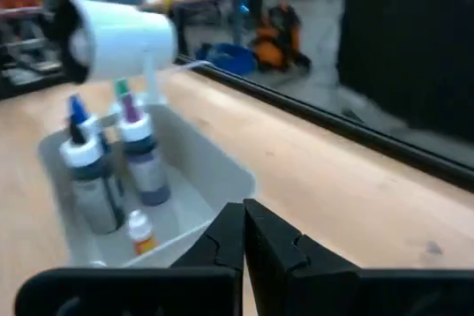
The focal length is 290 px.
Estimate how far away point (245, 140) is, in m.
0.392
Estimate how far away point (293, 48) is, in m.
2.814
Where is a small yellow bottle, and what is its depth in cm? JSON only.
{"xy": [141, 237], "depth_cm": 23.8}
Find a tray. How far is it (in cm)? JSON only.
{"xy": [210, 181], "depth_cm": 28.0}
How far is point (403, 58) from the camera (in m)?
1.911
